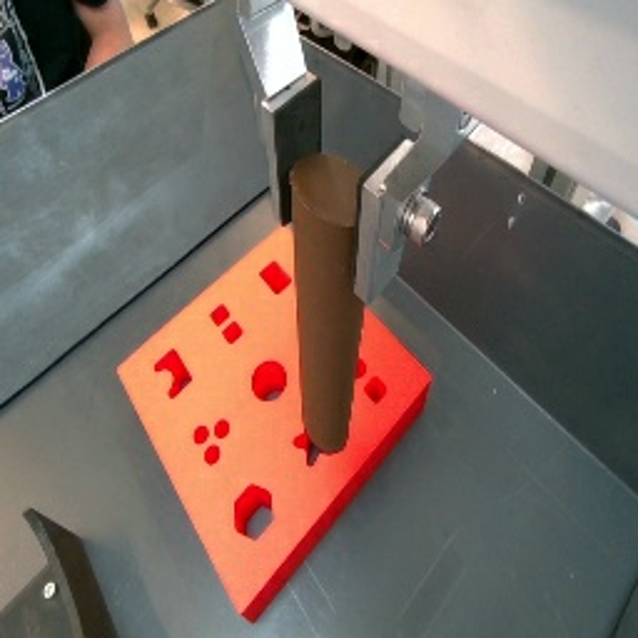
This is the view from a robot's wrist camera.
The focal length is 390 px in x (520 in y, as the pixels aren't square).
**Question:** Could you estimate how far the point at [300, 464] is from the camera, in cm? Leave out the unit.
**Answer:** 34.2

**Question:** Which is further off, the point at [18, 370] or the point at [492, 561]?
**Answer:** point at [18, 370]

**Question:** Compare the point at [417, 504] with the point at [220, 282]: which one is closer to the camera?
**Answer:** point at [417, 504]

